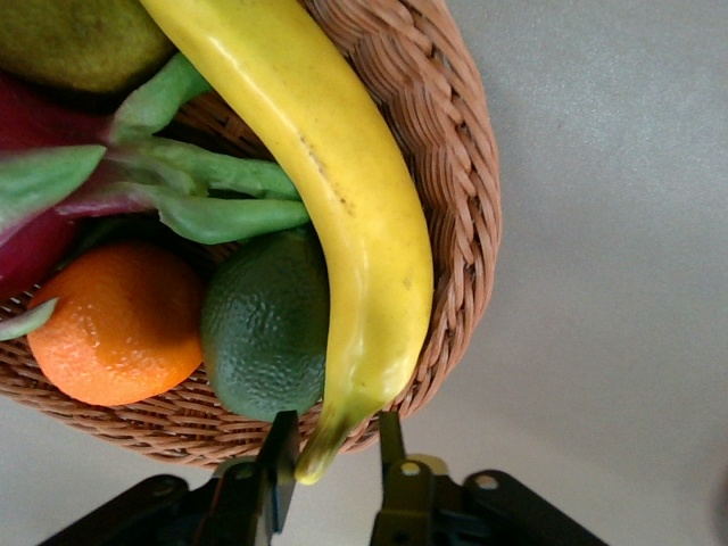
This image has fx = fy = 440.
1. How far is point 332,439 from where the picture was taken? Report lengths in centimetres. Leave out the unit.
14.7
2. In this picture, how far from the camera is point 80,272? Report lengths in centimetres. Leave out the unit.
17.0
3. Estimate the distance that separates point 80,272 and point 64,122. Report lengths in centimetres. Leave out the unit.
5.5
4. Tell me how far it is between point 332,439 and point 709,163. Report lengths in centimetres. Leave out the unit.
19.9
